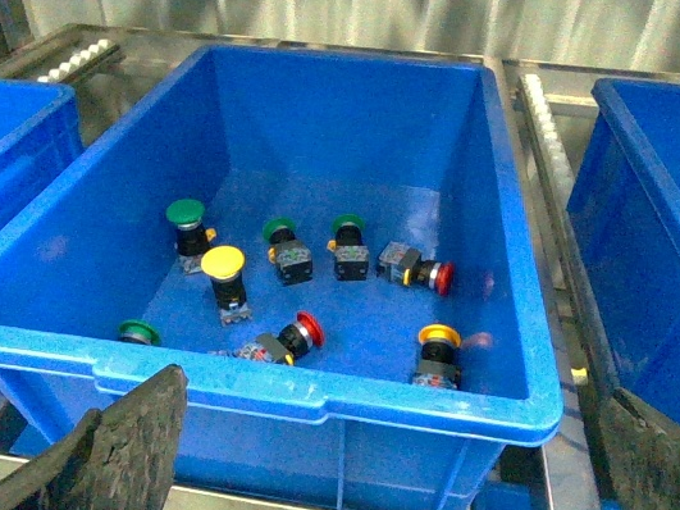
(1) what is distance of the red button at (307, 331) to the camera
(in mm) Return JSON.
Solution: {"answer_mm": 465}
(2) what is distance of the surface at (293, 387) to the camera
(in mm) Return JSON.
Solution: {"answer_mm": 244}
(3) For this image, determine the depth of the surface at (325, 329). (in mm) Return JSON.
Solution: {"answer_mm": 502}
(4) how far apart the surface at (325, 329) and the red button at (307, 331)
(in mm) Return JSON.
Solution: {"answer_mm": 40}
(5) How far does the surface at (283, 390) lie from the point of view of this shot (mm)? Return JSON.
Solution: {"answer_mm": 242}
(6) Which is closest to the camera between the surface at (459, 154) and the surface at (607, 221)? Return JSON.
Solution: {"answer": "surface at (607, 221)"}
